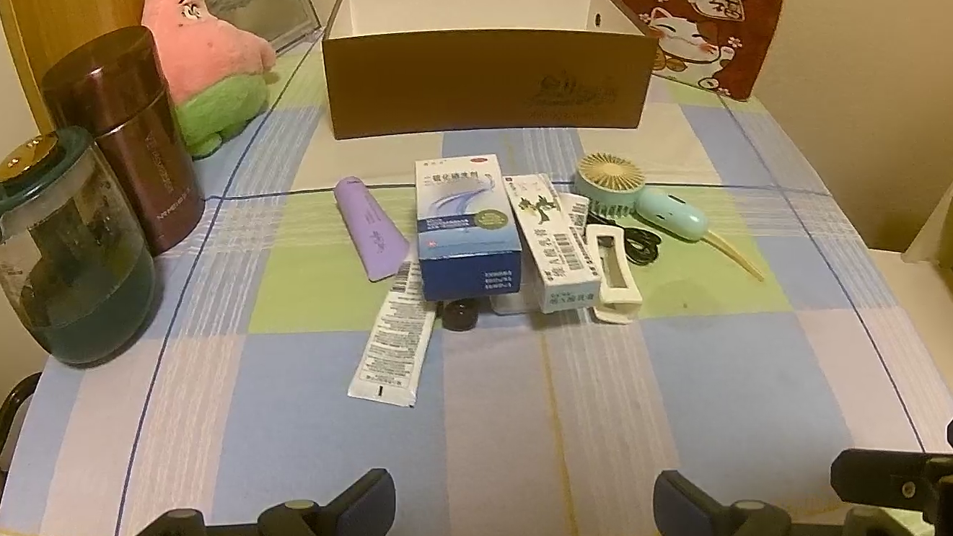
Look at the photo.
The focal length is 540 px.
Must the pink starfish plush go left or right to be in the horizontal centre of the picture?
Right
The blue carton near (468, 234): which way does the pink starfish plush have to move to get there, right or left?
Right
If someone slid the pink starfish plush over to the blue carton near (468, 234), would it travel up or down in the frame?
Down
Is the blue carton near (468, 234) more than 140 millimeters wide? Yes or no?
No
